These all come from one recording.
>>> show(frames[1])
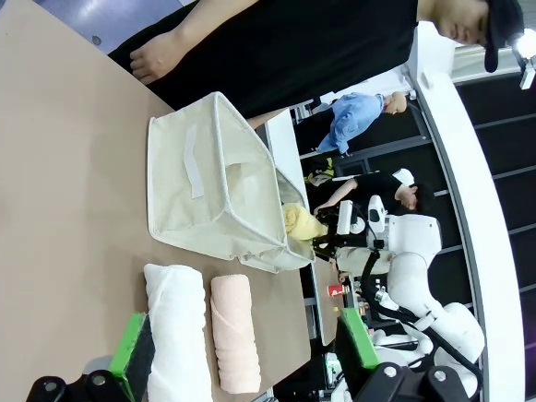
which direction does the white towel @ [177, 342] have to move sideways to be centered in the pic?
Right.

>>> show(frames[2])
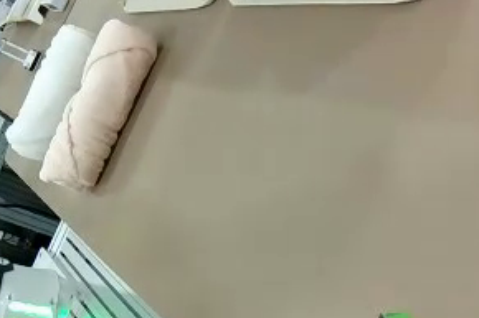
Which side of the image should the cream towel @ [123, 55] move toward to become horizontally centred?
Right.

